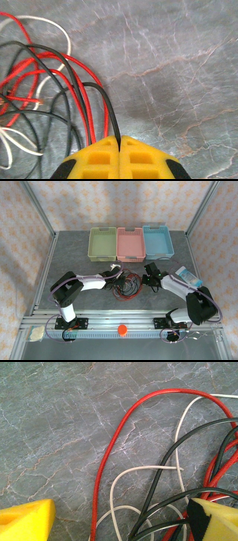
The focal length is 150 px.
### depth of the spot at x=11, y=68
Depth: 150 mm.

### Tell me how far into the scene the spot at x=174, y=63 sits, measured from the camera.
115 mm or so.

### Taking depth into account, what's the distance between the spot at x=185, y=156 and the spot at x=174, y=63?
Best guess: 77 mm.

